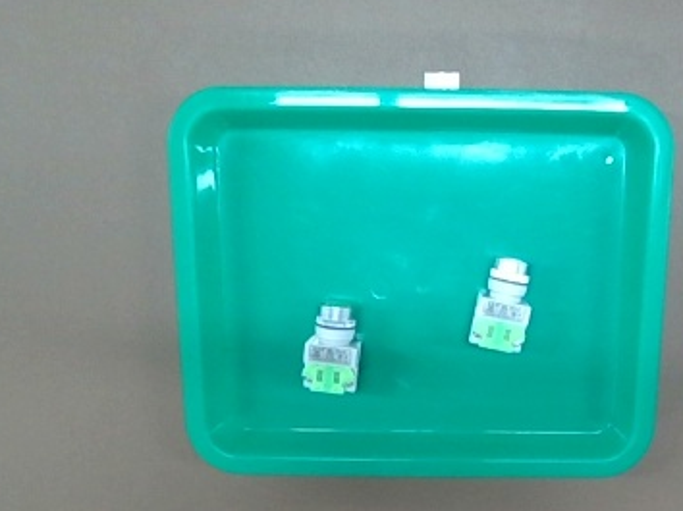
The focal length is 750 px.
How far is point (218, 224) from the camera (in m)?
0.522
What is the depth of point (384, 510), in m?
0.573
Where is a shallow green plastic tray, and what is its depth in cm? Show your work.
Position in the image: (379, 201)
Edges: (178, 280), (664, 285)
Size in the image = √((664 − 178)² + (285 − 280)²) = 486 px
Actual size ≈ 33.0 cm
Depth = focal length × actual size / size in the image = 750 × 33.0 / 486 = 50.9 cm
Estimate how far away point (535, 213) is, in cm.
52.7
